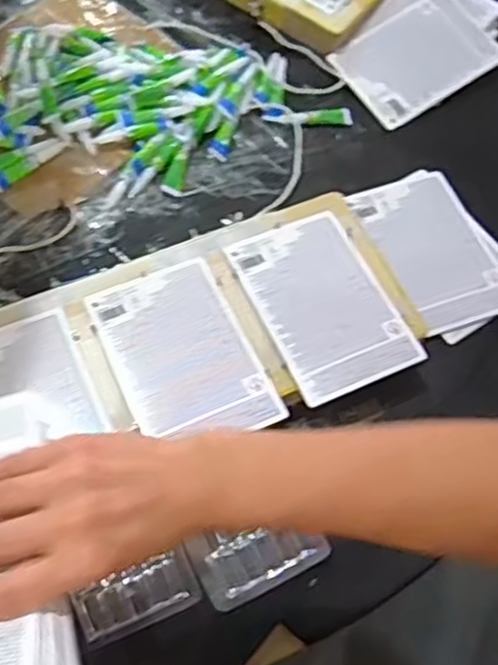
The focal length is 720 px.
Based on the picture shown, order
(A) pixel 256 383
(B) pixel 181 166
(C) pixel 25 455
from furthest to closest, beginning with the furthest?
1. (B) pixel 181 166
2. (A) pixel 256 383
3. (C) pixel 25 455

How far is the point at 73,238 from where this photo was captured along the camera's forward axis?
0.693 m

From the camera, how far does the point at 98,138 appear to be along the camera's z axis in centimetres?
72.2

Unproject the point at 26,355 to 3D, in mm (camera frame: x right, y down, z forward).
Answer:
(-186, 19, 587)

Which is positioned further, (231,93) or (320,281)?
(231,93)

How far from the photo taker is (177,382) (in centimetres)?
60.0

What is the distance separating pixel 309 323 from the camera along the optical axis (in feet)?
2.083

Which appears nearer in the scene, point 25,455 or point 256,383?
point 25,455

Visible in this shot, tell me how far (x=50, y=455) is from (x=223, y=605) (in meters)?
0.268

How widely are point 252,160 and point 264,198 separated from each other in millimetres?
47

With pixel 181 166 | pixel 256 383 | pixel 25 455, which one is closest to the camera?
pixel 25 455

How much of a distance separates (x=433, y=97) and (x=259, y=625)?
577 mm

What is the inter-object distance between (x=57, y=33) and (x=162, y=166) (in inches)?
8.32

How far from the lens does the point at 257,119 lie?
77.6 cm

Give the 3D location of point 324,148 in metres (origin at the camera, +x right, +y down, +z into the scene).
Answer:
(0.078, -0.196, 0.777)

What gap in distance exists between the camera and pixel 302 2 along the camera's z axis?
0.823 m

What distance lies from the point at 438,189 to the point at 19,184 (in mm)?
422

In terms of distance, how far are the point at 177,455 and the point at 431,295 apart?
0.430 metres

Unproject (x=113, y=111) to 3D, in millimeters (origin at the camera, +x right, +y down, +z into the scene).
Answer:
(-140, -224, 726)

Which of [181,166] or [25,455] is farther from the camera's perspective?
[181,166]

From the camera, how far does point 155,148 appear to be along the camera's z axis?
72.6 cm

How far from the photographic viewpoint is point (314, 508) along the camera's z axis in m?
0.391

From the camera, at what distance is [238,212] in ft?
2.302
